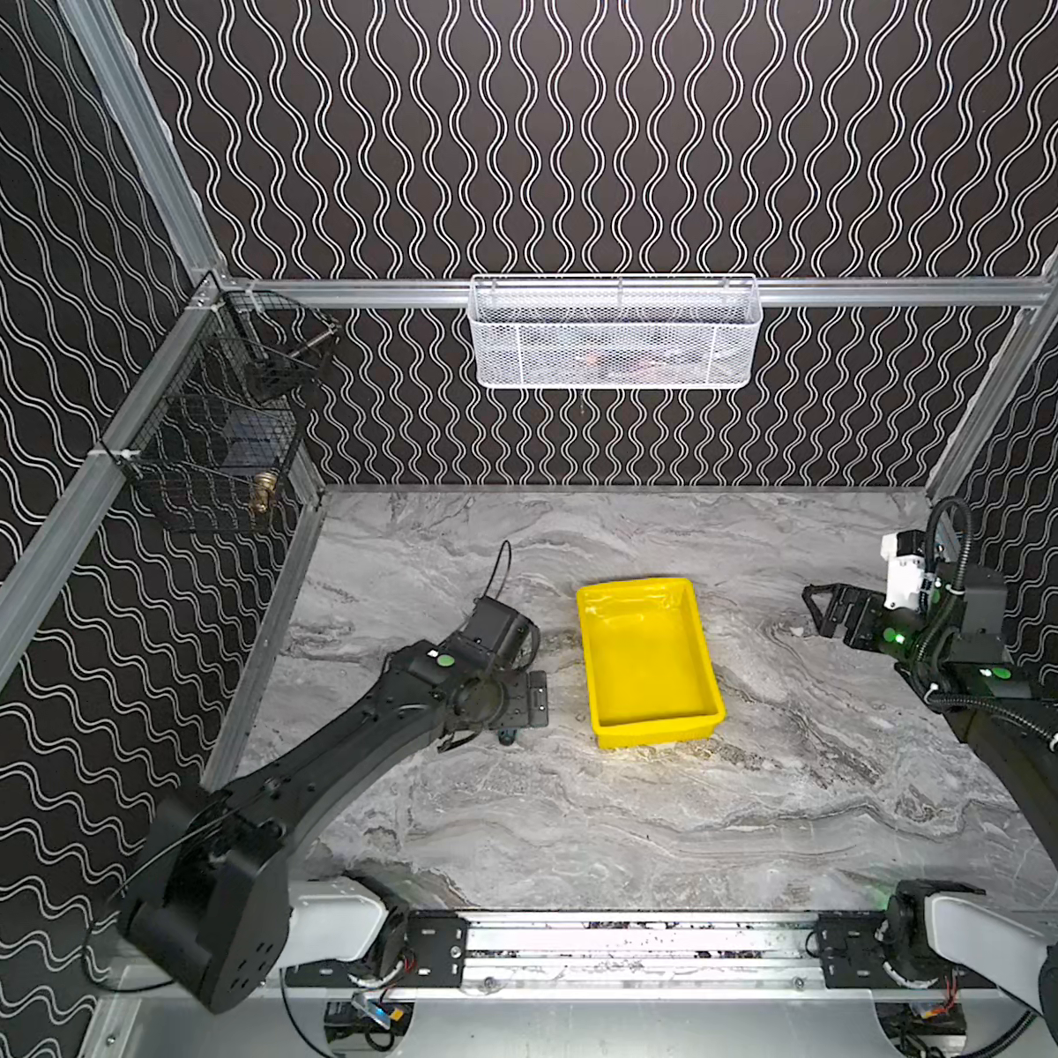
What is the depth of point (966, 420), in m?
1.136
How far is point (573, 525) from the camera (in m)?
1.183
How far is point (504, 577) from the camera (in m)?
1.107
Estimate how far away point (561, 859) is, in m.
0.829
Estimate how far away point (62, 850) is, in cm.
67.9
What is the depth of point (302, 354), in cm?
93.5
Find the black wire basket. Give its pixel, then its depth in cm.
(220, 435), 93.5 cm
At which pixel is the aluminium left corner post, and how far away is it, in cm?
(112, 60), 72.2 cm
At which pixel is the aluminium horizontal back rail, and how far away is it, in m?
(233, 293), 0.928 m
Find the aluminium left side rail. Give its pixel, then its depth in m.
(63, 573), 0.636 m
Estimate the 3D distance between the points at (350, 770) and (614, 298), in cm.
72.4
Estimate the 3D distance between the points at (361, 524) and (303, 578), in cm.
14.2
